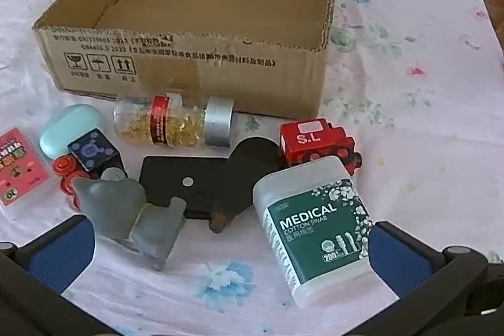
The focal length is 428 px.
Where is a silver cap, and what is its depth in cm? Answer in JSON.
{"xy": [218, 123], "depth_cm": 31.0}
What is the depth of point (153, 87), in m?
0.36
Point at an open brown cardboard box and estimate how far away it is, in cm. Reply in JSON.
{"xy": [190, 69], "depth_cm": 33.3}
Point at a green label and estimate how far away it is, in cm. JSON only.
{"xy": [313, 232], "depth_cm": 24.0}
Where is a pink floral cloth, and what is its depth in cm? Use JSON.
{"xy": [419, 98], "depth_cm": 36.7}
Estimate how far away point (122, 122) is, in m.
0.32
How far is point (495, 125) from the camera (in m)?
0.34
